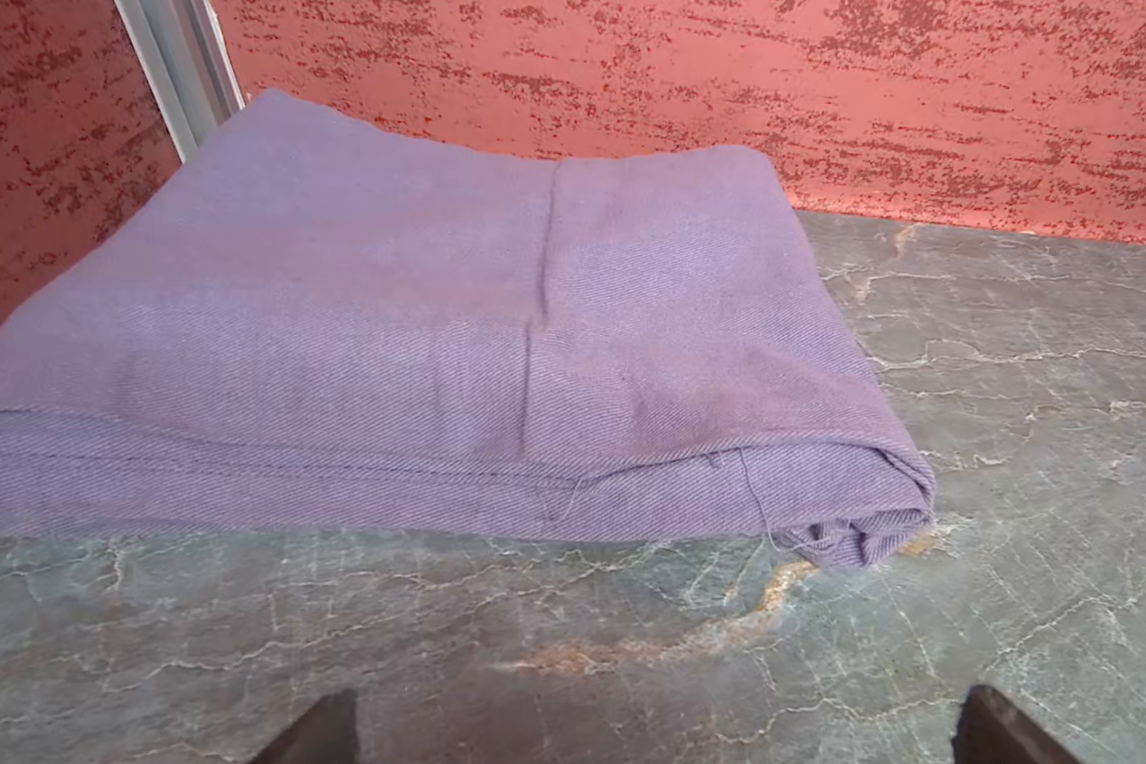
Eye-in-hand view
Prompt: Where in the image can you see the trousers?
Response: (407,328)

